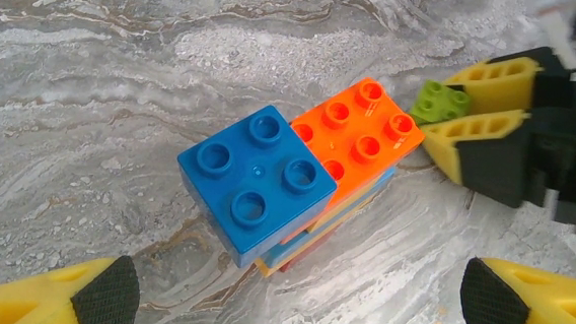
Quick check: is the lime green brick located at (x=440, y=104) to the left of the end effector?

No

Looking across the image horizontally, which side of the blue toy brick located at (x=260, y=185) are the gripper fingers on?

Right

From the orange brick located at (x=359, y=132), is the gripper toward the right or left edge of the image?

Left

